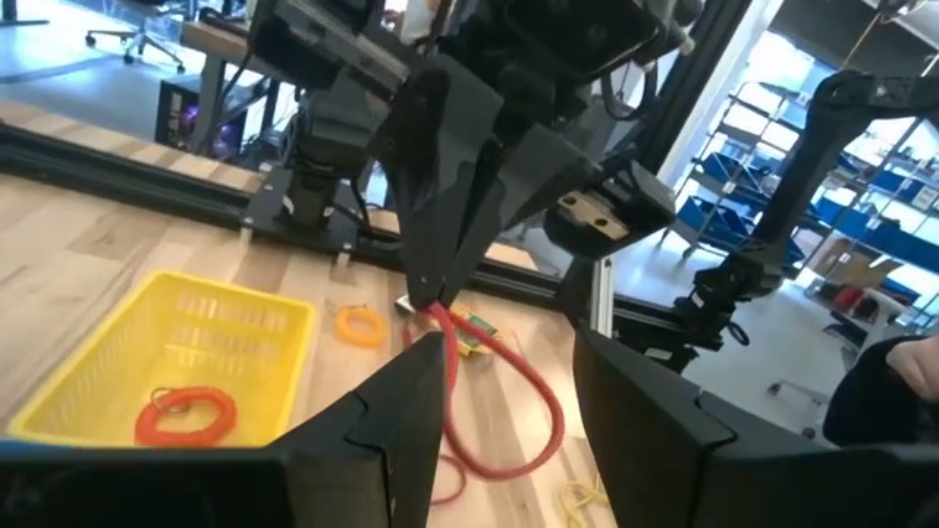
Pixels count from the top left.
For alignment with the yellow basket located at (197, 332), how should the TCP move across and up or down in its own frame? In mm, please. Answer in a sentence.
To center the yellow basket located at (197, 332) on the tool axis, the gripper moves 215 mm to the left and 108 mm down.
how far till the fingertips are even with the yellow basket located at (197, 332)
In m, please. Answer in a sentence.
The forward offset of the yellow basket located at (197, 332) from the gripper's fingertips along the approach axis is 0.216 m.
